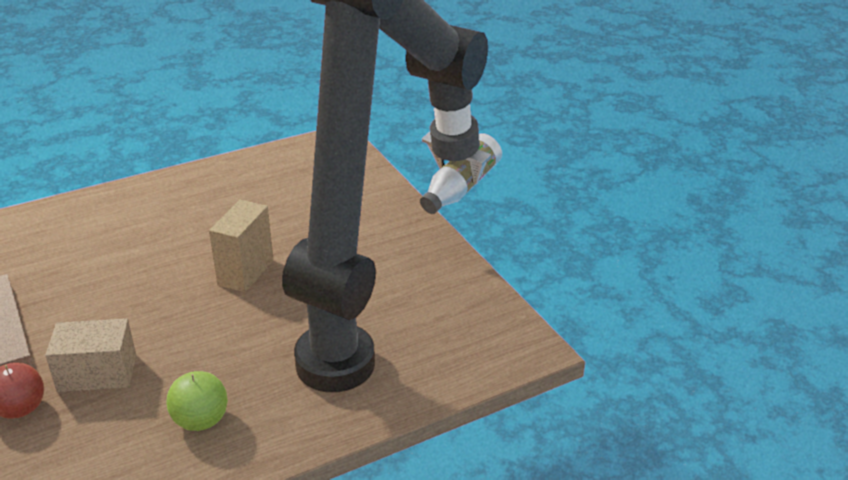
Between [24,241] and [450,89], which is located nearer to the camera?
[450,89]

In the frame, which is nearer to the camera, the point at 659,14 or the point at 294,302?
the point at 294,302

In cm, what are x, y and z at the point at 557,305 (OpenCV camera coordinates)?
(32.6, 16.0, 229.0)

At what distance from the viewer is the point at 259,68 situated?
3.35 meters

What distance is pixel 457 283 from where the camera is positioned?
1.31m

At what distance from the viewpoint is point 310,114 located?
307.5 centimetres

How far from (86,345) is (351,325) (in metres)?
0.32

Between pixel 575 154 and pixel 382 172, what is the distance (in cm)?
144.0

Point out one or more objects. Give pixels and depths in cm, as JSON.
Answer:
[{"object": "box", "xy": [91, 355], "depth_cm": 110.5}]

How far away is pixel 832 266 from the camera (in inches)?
95.43

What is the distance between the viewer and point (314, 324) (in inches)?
43.46

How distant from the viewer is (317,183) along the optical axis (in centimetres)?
102.1

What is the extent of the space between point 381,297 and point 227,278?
21.3 centimetres

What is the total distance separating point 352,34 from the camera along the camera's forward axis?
947mm

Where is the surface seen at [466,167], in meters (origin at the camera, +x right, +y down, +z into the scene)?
(0.060, -0.103, 1.329)

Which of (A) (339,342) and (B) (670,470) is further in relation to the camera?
(B) (670,470)

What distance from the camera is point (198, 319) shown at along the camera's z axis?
1.24 m

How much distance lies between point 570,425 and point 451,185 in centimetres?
85.1
